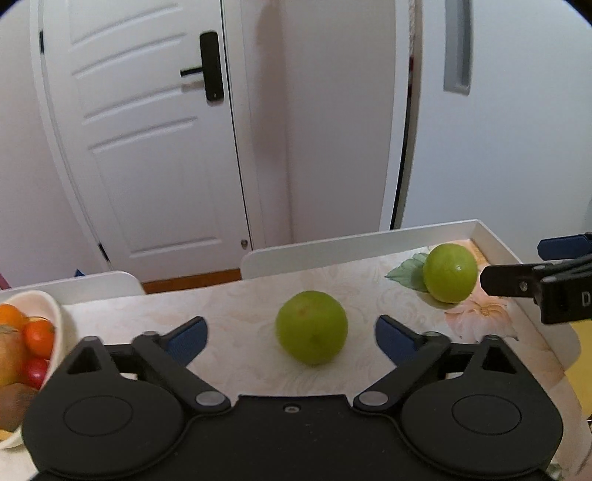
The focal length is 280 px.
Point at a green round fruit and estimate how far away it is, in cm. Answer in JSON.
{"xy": [311, 323], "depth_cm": 18.1}
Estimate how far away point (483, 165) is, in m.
0.324
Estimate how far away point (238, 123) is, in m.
0.952
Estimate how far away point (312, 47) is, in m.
0.459
